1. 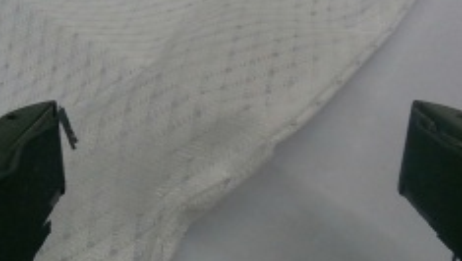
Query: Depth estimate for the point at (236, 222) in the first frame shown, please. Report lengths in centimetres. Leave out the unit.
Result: 13.7
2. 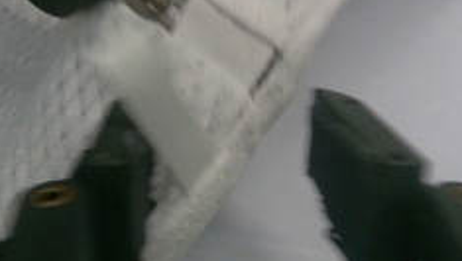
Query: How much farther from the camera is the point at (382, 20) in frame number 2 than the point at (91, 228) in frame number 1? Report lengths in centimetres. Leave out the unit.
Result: 7.4
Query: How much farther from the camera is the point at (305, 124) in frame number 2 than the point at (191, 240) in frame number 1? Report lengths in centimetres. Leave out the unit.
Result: 5.2
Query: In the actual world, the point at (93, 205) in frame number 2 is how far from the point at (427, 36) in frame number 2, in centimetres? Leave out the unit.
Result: 17.4
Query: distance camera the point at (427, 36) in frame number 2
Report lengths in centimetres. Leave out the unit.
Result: 19.4
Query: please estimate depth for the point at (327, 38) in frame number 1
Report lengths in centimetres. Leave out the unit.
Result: 16.4
